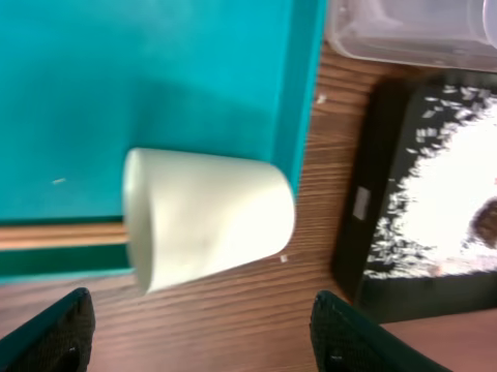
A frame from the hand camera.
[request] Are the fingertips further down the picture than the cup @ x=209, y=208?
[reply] Yes.
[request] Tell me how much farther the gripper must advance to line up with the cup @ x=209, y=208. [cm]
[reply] 7.3 centimetres or so.
